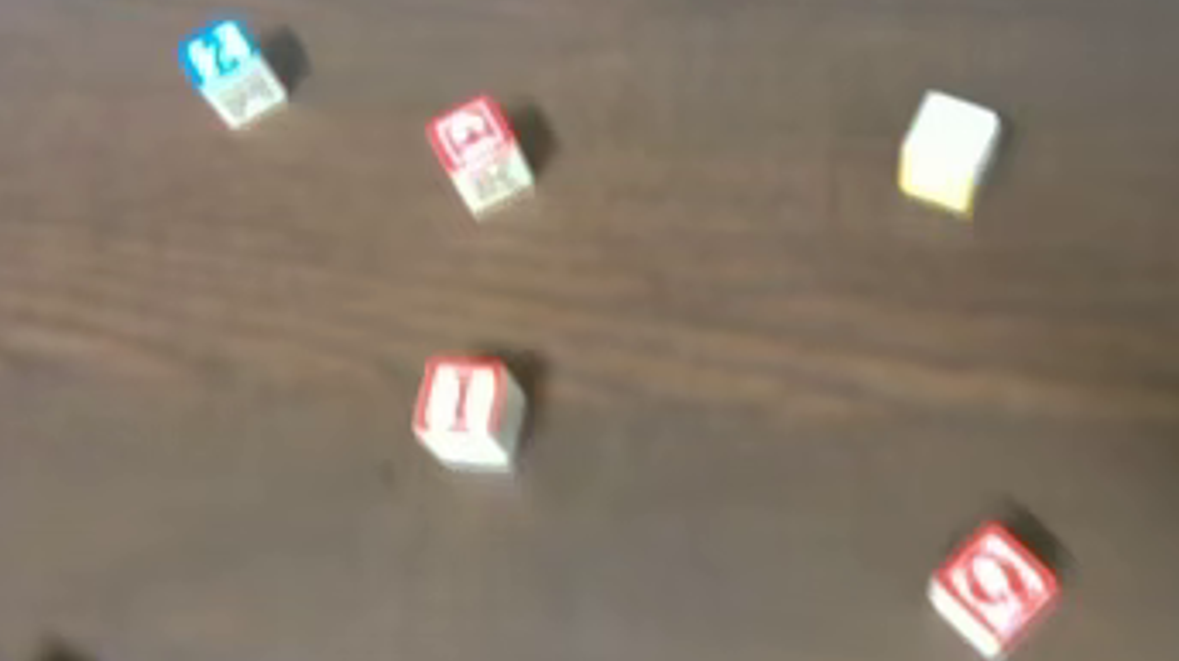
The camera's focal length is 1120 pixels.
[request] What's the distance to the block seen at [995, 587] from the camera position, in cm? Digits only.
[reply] 37.0
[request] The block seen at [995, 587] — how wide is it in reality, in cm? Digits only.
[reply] 3.5
